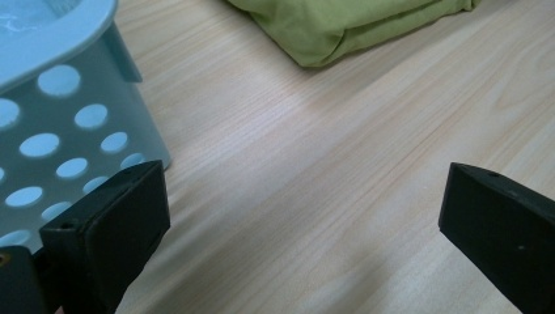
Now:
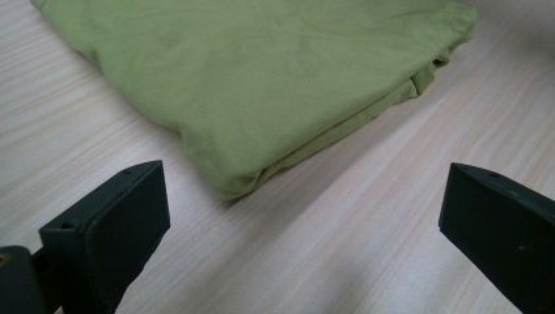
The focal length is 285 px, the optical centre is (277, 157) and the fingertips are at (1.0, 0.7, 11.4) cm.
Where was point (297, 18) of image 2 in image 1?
out of view
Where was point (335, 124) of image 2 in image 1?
[401, 13]
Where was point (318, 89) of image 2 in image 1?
out of view
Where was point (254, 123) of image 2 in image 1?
out of view
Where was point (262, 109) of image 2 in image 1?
out of view
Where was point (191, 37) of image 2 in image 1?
out of view
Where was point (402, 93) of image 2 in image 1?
[457, 1]
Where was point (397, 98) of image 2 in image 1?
[452, 6]
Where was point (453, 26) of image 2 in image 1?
out of view
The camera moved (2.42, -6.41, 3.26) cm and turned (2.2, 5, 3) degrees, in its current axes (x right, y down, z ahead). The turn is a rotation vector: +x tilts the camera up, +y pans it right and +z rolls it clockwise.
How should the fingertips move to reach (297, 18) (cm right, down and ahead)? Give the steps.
Match in image 1: out of view, so can't triangulate
Depth by eye ~ 19.3 cm
Right of the camera = (x - centre x) * depth / focal length = (297 - 277) * 19.3 / 285 = 1.4 cm
Down from the camera = (y - centre y) * depth / focal length = (18 - 157) * 19.3 / 285 = -9.4 cm
From the fingertips = (right, down, depth) - fingertips = (1.4, -9.4, 19.3) - (1.0, 0.7, 11.4) = (0.4, -10.1, 7.9) cm
Would the fingertips close on that exact spot? no
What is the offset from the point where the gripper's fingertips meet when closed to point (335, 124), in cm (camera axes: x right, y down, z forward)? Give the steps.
Match in image 1: (401, 13)
Lens distortion: small
Corrected for the turn = (401, 13) rotated by (-2.2, -5, -3) degrees = (364, 25)
Disparity in y = 25 - 124 = -99 px
Pixels from centre = 25 - 157 = -132 px
Depth = (focal length * move down - pixels from centre * move ahead) / disparity = (285 * (-6.41) - (-132) * 3.26) / (-99) = (-1826.85 - (-430.32)) / (-99) = -1396.53 / (-99) = 14.1 cm
Right of the camera = (x - centre x) * depth / focal length = (335 - 277) * 14.1 / 285 = 2.9 cm
Down from the camera = (y - centre y) * depth / focal length = (124 - 157) * 14.1 / 285 = -1.6 cm
From the fingertips = (right, down, depth) - fingertips = (2.9, -1.6, 14.1) - (1.0, 0.7, 11.4) = (1.9, -2.3, 2.7) cm
Would the fingertips close on that exact spot? no
